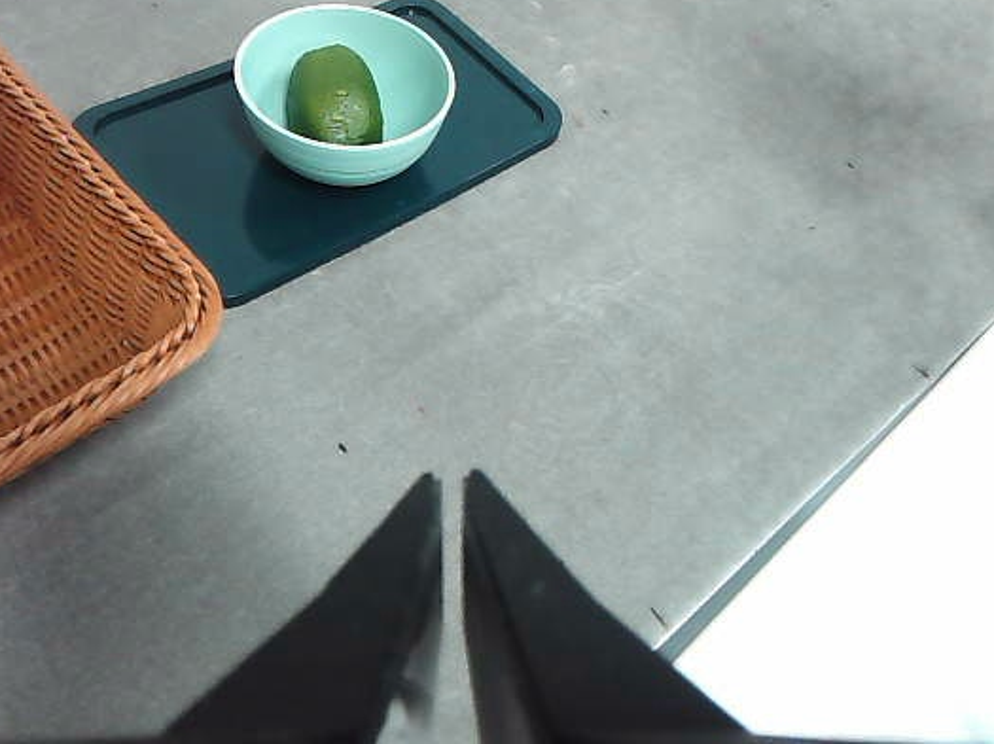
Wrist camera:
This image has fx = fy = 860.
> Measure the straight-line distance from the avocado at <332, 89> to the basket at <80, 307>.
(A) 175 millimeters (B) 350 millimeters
(A)
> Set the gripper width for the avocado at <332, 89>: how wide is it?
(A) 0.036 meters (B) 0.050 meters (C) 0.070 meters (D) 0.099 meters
(B)
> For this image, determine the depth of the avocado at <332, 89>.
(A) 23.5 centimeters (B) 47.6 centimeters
(B)
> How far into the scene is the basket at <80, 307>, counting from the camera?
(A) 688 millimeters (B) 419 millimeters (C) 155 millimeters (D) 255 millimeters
(B)
